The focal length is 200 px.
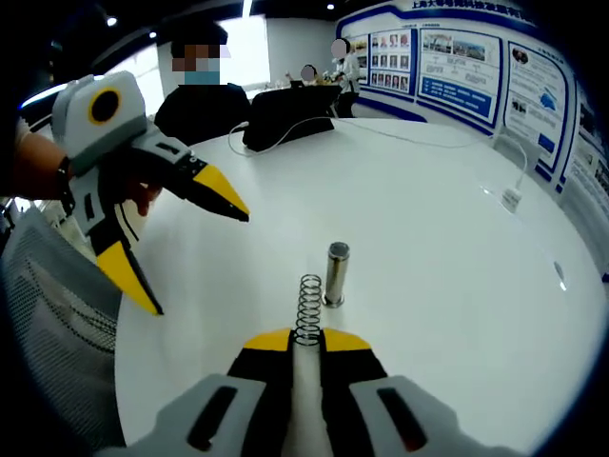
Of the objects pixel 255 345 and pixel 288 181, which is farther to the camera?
pixel 288 181

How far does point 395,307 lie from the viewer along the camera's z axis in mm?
136

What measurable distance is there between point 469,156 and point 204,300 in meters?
0.650

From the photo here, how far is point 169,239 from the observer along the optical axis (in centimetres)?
19.6

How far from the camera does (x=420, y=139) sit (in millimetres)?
438

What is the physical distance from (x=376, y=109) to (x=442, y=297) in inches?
142.09

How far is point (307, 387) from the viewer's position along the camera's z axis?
99mm

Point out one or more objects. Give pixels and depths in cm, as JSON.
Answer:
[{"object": "upright pin", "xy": [335, 272], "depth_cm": 11.1}, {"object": "spring", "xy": [306, 303], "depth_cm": 14.3}]

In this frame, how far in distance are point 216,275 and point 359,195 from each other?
18.4cm

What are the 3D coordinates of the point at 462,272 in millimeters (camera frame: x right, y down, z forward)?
(151, 36, 150)

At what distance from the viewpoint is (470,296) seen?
0.431ft

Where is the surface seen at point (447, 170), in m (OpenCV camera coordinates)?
(0.270, -0.125, 0.304)

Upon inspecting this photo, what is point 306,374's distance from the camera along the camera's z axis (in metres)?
0.105

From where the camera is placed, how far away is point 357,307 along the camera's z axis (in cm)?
13.8

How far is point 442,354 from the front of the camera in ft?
0.335

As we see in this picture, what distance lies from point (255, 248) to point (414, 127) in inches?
26.28

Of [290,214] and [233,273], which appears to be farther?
[290,214]

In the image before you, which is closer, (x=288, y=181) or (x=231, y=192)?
(x=231, y=192)
